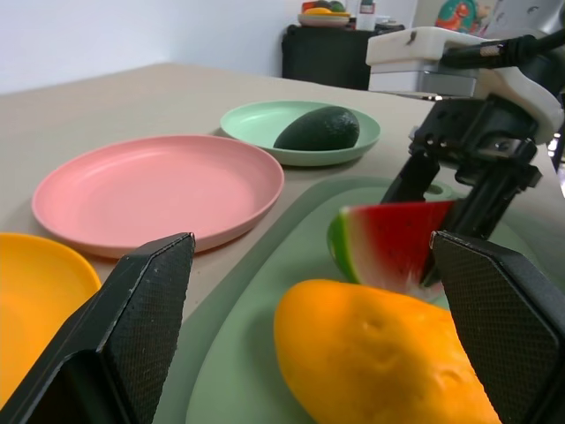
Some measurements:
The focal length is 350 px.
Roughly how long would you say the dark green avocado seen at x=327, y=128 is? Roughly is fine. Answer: 0.08 m
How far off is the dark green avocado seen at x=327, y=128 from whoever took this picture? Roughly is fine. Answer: 0.35 m
